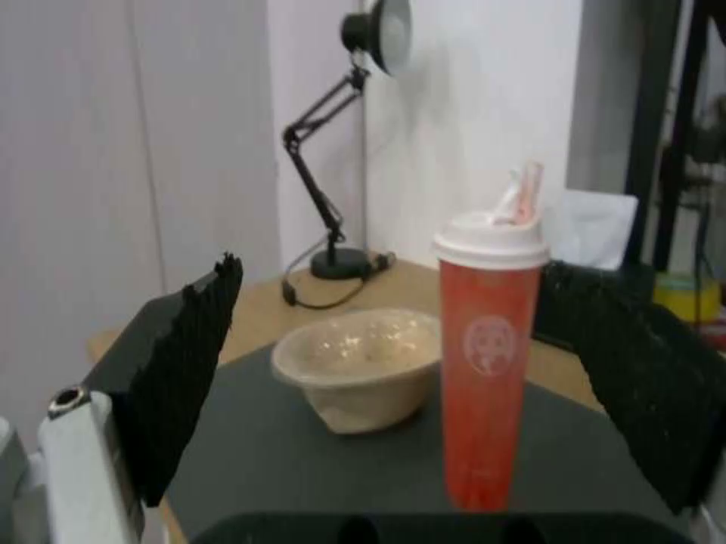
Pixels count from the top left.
Is the separation between the white lid at [490, 245] and the camera under 10 centimetres?

nope

Compare the depth of the point at [628, 35] and the point at [52, 222]. Which is farther?

the point at [52, 222]

Can you tell me whether the point at [339, 177] or the point at [549, 81] is closer to the camera?

the point at [549, 81]

Estimate how far from the lens the point at [536, 42] is. A rough figure will do. Say it as you would aloud.

sixty-seven centimetres

Checking: how far is the point at [169, 264] from my camera right now? A rough figure will do. Say it as you would aloud.

one hundred seven centimetres

What's the camera depth reading for the point at [271, 234]? A rough figure will do. Say it as you would aloud.

one hundred twenty-eight centimetres

What's the straight distance from the point at [628, 35] over to the white lid at [490, 245]? A rough figure will do. Say it as you would aloud.

seventy-seven centimetres

